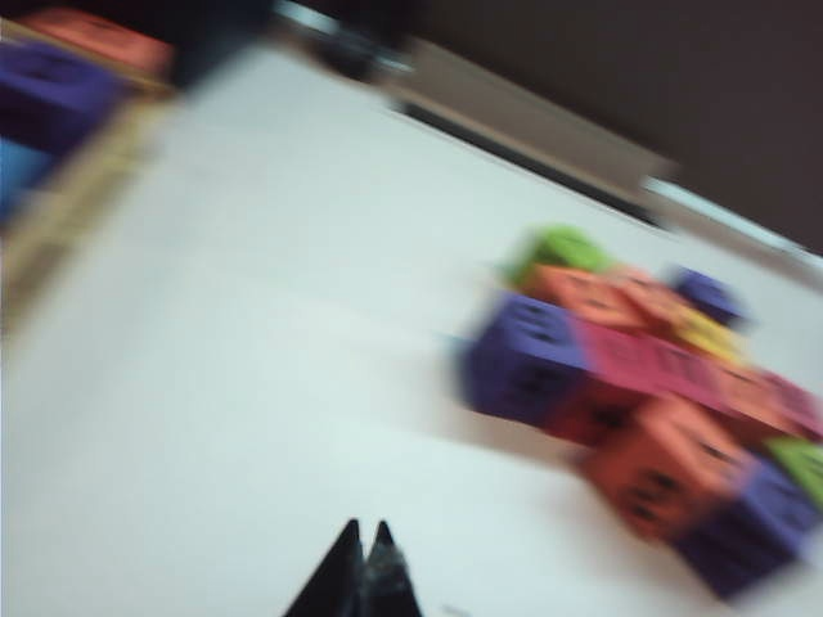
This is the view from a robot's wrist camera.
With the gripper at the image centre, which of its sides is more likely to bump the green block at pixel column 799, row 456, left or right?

right

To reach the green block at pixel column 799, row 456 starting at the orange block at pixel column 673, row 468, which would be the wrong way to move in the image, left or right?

left

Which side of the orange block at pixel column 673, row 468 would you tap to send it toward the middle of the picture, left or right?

right

